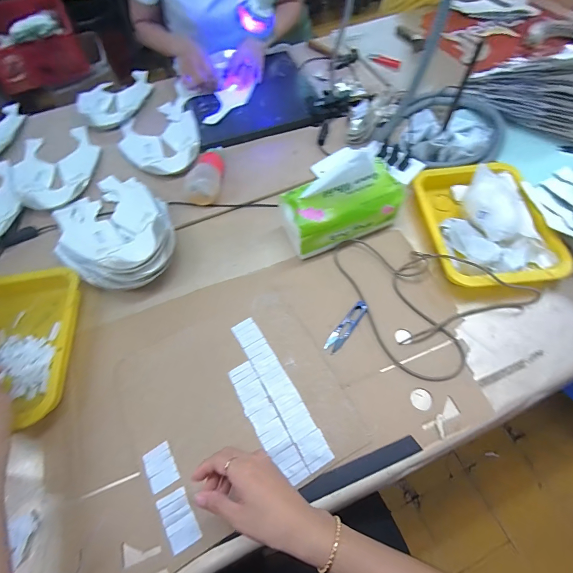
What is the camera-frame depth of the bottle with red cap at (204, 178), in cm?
64.7
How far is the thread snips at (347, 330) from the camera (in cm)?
51.7
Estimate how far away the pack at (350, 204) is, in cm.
53.6
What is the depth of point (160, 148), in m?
0.740
